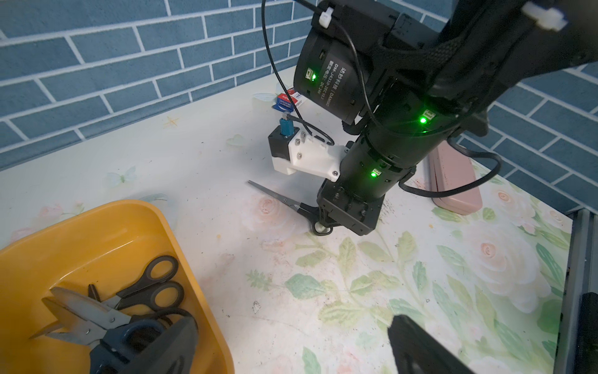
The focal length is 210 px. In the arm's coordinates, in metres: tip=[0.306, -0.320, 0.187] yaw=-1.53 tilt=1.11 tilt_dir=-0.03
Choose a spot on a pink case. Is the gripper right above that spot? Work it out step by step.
Pink case: at (451, 169)
Going straight down, the gripper lands at: (271, 345)
Offset right in the image ~ 0.312 m
Offset up in the image ~ 0.252 m
Image right, in the arm's axes = (cos(yaw), sin(yaw)) = (cos(-1.53), sin(-1.53)) = (0.041, -0.999)
Image up, in the arm's axes = (-sin(yaw), cos(yaw)) = (0.999, 0.041)
Move = offset right * image right + offset up * image up = 0.312 * (0.041, -0.999) + 0.252 * (0.999, 0.041) = (0.265, -0.301) m
Goal = tip + move = (0.306, -0.320) + (0.265, -0.301) = (0.571, -0.621) m
Distance to move = sqrt(0.265**2 + (-0.301)**2) = 0.401 m
Lined up (within 0.02 m)? 0.401 >= 0.02, so no
